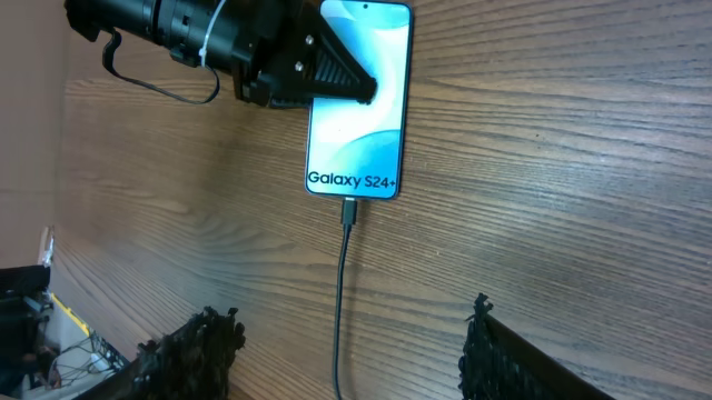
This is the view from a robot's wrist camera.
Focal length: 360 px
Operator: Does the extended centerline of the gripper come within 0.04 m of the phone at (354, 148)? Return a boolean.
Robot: True
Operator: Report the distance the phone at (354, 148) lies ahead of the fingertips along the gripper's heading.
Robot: 22 cm more.
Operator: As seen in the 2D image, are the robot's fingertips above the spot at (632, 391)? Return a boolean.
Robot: True.
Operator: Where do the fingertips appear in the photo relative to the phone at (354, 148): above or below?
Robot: In the photo, the fingertips are below the phone at (354, 148).
